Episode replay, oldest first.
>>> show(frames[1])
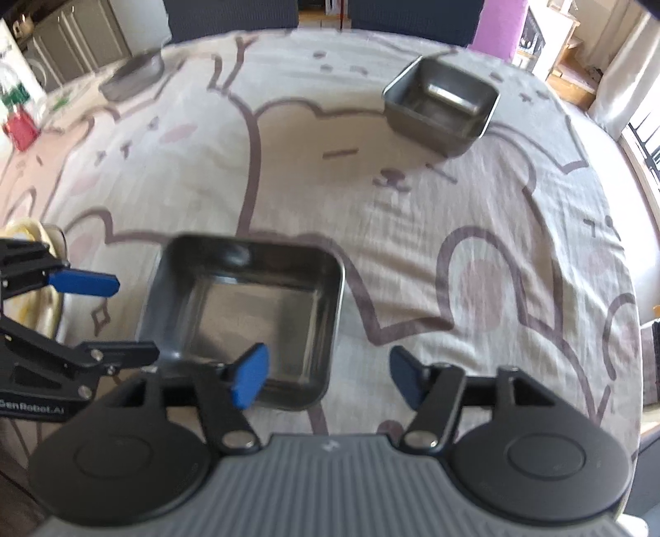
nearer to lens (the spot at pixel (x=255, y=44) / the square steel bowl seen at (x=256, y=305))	The square steel bowl seen at (x=256, y=305)
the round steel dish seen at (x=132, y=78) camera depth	32.0 cm
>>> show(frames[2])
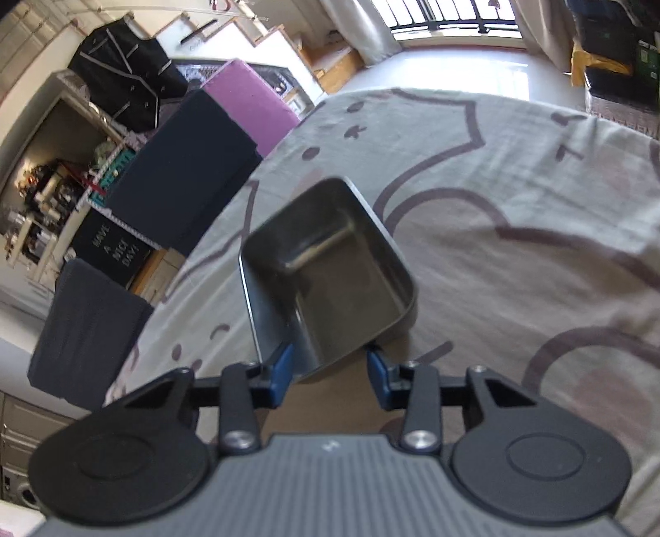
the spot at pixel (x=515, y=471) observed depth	4.1 cm
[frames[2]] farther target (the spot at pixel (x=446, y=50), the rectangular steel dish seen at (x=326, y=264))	The spot at pixel (x=446, y=50)
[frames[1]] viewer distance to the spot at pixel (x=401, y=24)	66.2 cm
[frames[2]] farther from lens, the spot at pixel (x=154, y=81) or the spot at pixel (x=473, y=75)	The spot at pixel (x=473, y=75)
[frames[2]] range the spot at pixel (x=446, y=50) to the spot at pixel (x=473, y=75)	51.6 cm
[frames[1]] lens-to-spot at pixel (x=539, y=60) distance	132.1 cm
